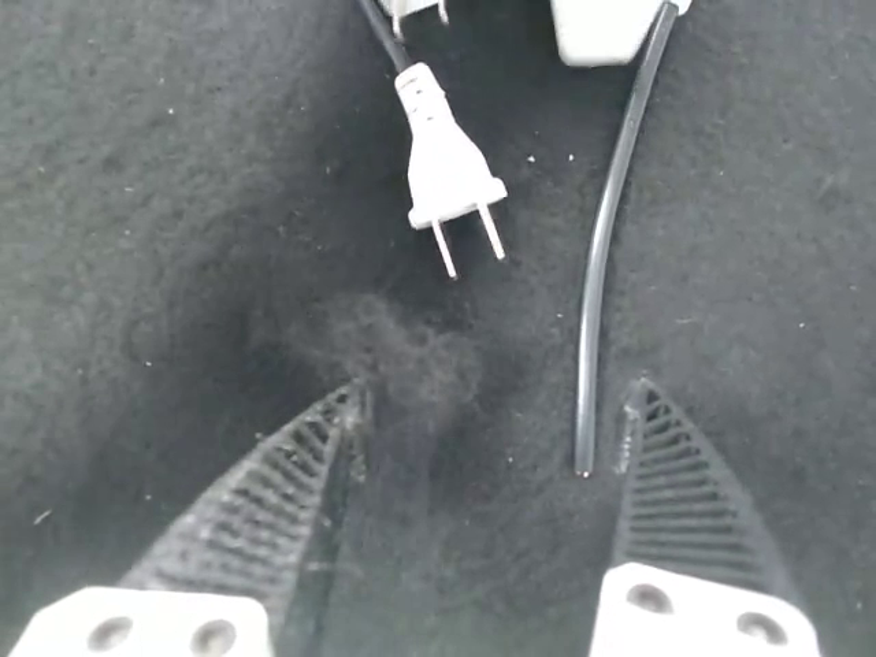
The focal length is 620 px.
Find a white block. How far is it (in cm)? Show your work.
Position in the image: (602, 28)
Opposite edges: (556, 33), (646, 33)
Apparent size = 646 − 556 = 90 px
Physical size ≈ 2.4 cm
Depth = focal length × physical size ÷ apparent size = 620 × 2.4 ÷ 90 = 16.5 cm
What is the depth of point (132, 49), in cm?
16.7
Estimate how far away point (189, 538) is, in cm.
8.6
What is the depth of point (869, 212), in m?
0.164
